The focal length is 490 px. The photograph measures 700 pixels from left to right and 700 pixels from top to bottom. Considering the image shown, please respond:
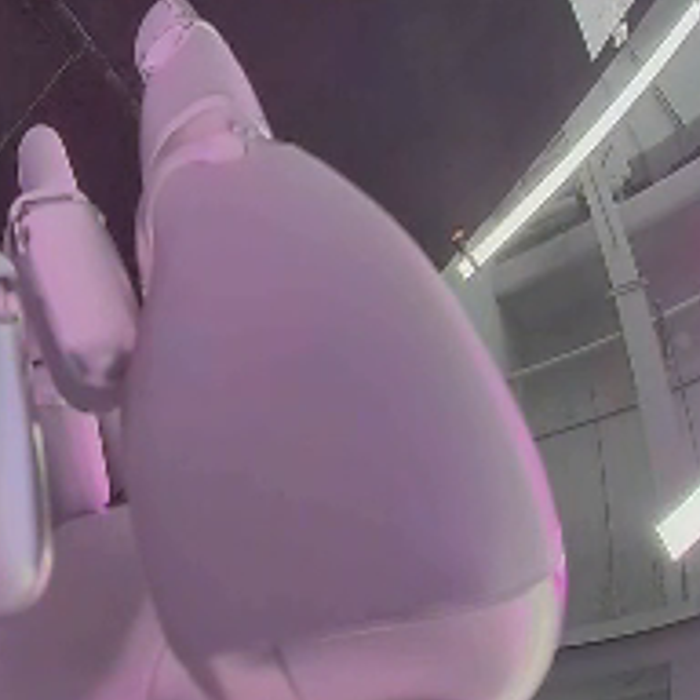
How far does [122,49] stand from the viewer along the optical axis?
82.1cm

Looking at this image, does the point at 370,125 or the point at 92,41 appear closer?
the point at 92,41

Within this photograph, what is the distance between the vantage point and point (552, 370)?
301.6cm

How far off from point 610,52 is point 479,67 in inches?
16.81

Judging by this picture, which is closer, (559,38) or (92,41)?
(92,41)

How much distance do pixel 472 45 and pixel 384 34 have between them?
8.78 inches

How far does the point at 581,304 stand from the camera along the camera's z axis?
2.923m

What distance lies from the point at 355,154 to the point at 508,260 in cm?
224.6

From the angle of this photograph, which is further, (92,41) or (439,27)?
(439,27)

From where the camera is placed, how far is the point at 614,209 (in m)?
2.643

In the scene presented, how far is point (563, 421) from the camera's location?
2973mm

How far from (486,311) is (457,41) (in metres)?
2.073

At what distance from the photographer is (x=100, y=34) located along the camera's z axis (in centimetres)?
79.9

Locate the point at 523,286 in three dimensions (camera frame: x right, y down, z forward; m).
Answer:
(1.109, -0.283, 3.123)

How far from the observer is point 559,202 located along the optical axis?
2933 mm

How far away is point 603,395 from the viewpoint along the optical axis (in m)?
2.854

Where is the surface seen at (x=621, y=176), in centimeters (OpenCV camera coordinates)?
(186.1, -80.2, 306.1)

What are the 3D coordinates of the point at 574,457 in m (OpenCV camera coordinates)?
(1.356, 0.549, 2.929)

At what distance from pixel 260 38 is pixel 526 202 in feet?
6.129

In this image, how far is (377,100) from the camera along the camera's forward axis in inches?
41.01

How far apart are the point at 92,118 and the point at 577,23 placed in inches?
46.60
